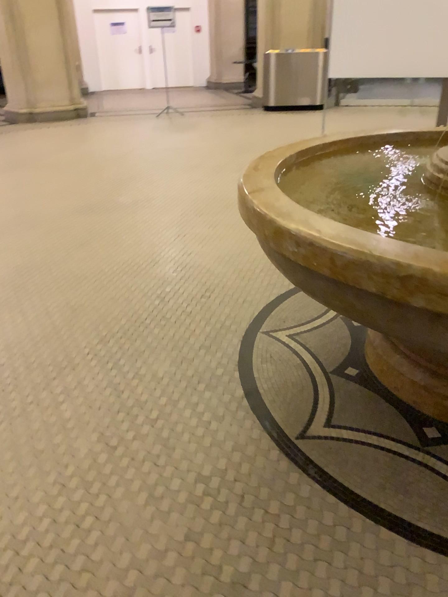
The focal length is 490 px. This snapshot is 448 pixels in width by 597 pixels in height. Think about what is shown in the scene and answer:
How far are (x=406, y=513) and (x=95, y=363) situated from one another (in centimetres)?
134

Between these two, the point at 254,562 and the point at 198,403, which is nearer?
the point at 254,562

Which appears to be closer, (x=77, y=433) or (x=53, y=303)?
(x=77, y=433)

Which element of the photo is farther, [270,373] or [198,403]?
[270,373]

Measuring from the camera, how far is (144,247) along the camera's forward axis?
11.1 feet

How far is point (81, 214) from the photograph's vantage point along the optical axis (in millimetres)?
4027

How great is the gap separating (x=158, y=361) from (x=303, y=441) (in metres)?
0.75

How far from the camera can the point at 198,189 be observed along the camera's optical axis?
4.62 meters

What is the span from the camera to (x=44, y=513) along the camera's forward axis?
147cm

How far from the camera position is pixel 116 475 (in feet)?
5.21

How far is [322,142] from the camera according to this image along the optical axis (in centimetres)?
230

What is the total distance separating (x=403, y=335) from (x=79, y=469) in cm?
110

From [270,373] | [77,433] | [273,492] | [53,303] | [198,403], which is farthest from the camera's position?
[53,303]

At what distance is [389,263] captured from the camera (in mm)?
1100

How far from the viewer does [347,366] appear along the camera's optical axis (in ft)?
6.85

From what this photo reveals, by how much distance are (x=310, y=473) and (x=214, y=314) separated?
1096mm

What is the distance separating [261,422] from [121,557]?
2.18ft

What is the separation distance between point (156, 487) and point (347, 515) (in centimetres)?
58

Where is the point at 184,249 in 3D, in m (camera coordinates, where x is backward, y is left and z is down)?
(-3.32, 0.26, -0.29)

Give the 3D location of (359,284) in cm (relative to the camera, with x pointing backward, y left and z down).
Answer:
(-117, -32, -2)

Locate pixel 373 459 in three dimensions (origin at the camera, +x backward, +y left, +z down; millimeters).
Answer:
(-1616, -492, 548)

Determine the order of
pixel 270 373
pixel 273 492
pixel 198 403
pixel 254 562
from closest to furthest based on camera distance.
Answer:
pixel 254 562, pixel 273 492, pixel 198 403, pixel 270 373

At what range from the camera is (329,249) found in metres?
1.21
